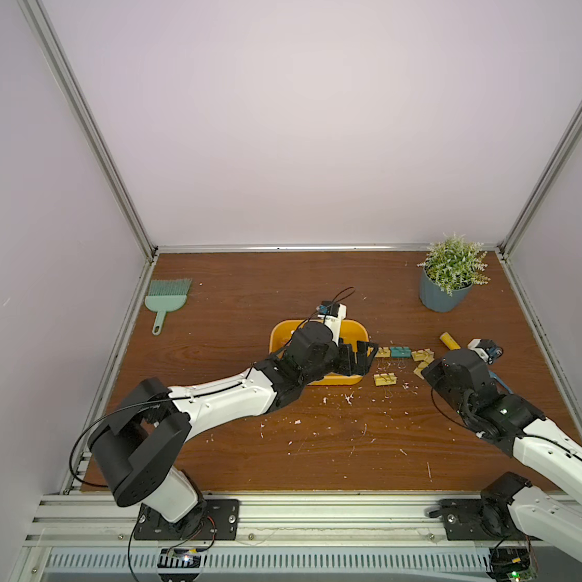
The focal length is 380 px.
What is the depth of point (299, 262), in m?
1.219
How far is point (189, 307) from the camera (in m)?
1.114
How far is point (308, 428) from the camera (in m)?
0.866
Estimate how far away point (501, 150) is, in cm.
104.4
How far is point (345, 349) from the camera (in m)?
0.736
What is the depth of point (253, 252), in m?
1.243
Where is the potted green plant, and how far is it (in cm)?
(454, 263), 96.1 cm
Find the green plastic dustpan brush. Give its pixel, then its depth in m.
(164, 296), 1.122 m
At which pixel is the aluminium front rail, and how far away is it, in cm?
(336, 518), 76.2 cm
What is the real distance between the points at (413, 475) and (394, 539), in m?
0.124
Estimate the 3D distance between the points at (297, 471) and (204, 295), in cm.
56.3
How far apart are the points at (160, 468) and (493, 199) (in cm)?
109.9
